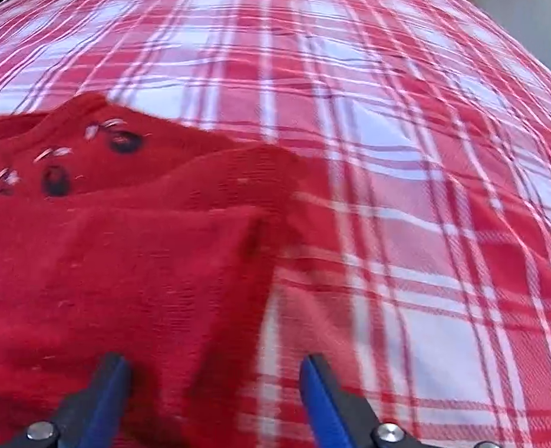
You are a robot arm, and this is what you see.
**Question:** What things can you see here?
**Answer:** A red garment, a red and white plaid cloth, and two blue and black gripper fingers.

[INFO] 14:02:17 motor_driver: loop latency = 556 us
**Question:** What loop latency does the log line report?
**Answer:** 556 us

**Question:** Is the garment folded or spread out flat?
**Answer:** The garment looks folded.

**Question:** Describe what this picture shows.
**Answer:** A red knit garment with dark round decorations lies folded on a red and white plaid cloth, with the tips of a gripper at the bottom edge.

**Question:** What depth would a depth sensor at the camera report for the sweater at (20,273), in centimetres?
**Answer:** Around 13.3 cm

